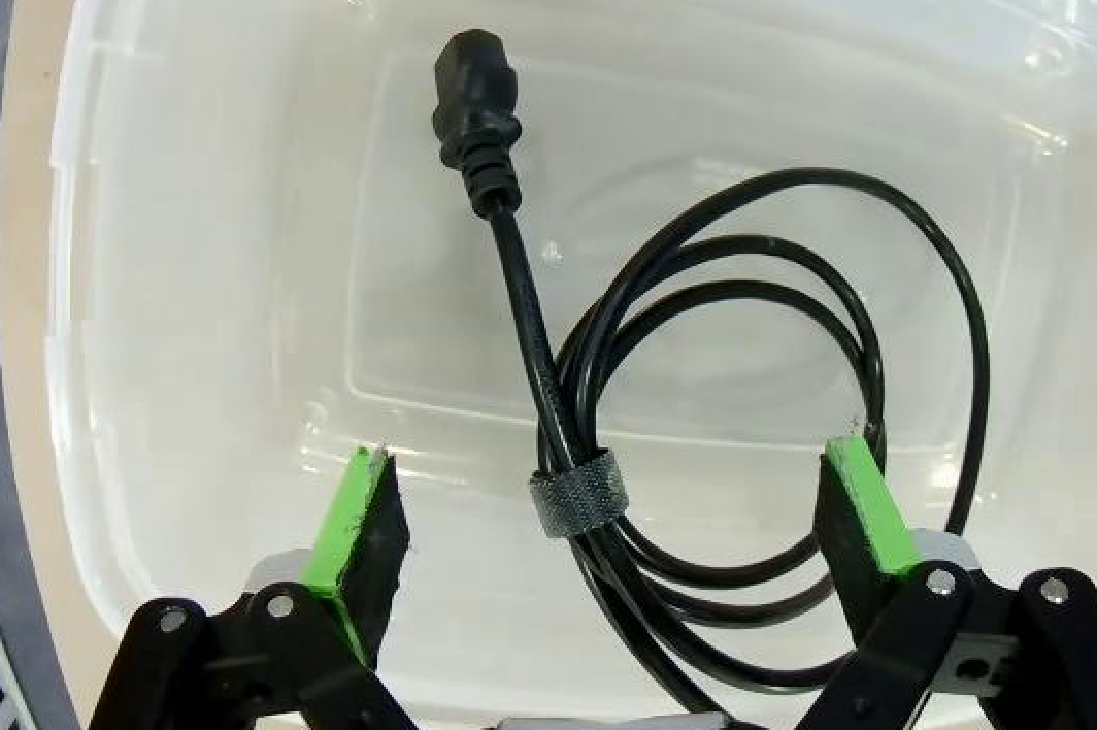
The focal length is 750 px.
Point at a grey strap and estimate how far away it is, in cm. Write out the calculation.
Pixel: (582, 500)
Opposite edges: (539, 511), (620, 482)
Span in the image = √((620 - 539)² + (511 - 482)²) = 86 px
Physical span ≈ 1.7 cm
Distance from the camera = focal length × physical span / span in the image = 750 × 1.7 / 86 = 14.8 cm
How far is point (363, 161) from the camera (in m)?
0.228
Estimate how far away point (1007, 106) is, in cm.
24.9
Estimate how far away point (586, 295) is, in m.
0.247
